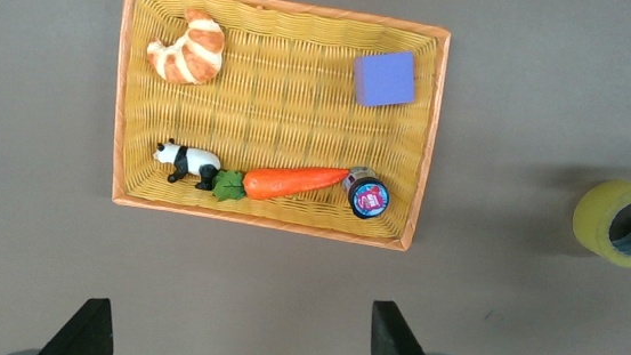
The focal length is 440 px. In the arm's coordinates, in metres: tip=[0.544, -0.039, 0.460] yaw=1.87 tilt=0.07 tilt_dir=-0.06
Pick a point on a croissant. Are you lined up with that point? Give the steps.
Croissant: at (191, 61)
Going straight down, the gripper lands at: (270, 155)
Gap right in the image ≈ -0.096 m
Gap up in the image ≈ 0.127 m
Image right, in the arm's axes = (cos(yaw), sin(yaw)) = (cos(1.87), sin(1.87)) = (-0.295, 0.956)
Image up, in the arm's axes = (-sin(yaw), cos(yaw)) = (-0.956, -0.295)
Move = gap right × image right + gap up × image up = -0.096 × (-0.295, 0.956) + 0.127 × (-0.956, -0.295) = (-0.093, -0.129) m
Target = tip + move = (0.544, -0.039) + (-0.093, -0.129) = (0.451, -0.168) m
Distance to move = √((-0.093)² + (-0.129)²) = 0.159 m
Lined up (within 0.02 m)? 0.159 ≥ 0.02, so no
